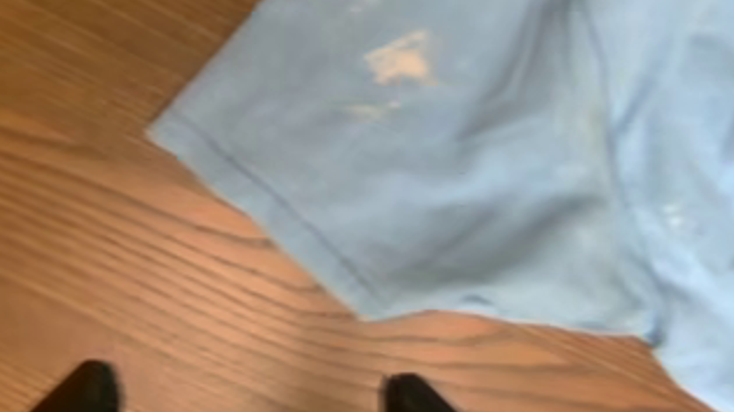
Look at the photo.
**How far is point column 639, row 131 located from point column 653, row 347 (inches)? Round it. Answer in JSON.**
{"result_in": 4}

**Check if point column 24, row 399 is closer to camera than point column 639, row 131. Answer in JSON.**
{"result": false}

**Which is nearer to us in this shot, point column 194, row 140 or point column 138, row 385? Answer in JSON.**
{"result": "point column 194, row 140"}

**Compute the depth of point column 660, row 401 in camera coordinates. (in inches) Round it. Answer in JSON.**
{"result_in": 13}

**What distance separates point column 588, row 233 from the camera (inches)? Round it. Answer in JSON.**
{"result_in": 12}

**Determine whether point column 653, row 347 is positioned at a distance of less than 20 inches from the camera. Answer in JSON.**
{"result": true}

